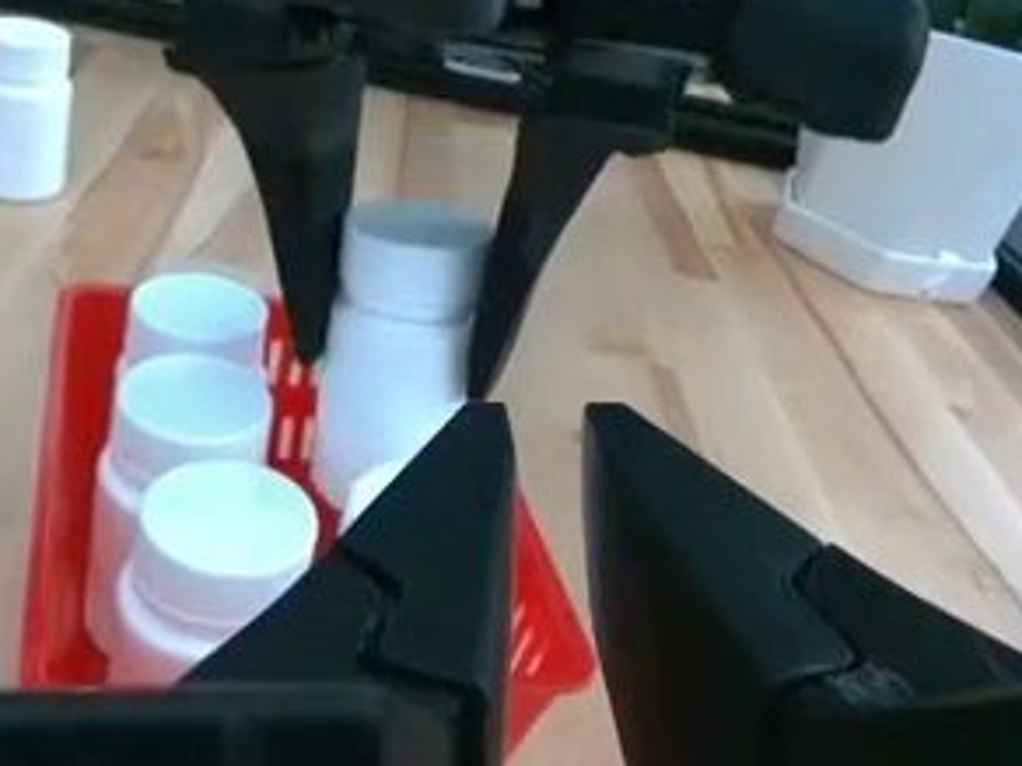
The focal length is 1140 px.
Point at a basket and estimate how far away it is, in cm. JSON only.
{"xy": [551, 648], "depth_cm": 24.4}
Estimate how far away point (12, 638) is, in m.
0.285
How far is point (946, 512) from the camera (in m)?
0.435
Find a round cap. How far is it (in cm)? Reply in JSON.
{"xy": [225, 522], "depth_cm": 22.9}
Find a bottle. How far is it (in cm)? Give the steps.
Pixel: (22, 64)
Edges: (19, 19), (19, 201)
Apparent span = 201 - 19 = 182 px
Real span: about 7.8 cm
Depth = focal length * real span / apparent span = 1140 * 7.8 / 182 = 48.9 cm
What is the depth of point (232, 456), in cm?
25.6
